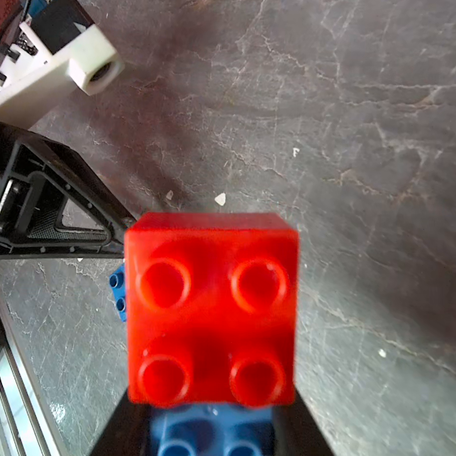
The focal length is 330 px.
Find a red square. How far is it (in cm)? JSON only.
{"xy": [210, 265], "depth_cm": 6.0}
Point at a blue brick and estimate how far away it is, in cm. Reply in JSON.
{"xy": [203, 437], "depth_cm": 7.0}
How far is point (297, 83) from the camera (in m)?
0.220
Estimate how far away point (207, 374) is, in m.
0.061
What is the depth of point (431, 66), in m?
0.177
